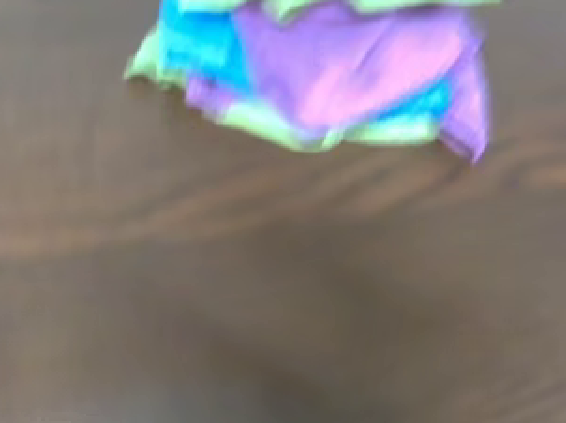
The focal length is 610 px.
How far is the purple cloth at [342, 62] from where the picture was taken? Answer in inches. Roughly 13.6 in.
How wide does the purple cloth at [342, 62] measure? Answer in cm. Roughly 6.0 cm.
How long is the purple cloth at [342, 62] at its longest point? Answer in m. Roughly 0.126 m.
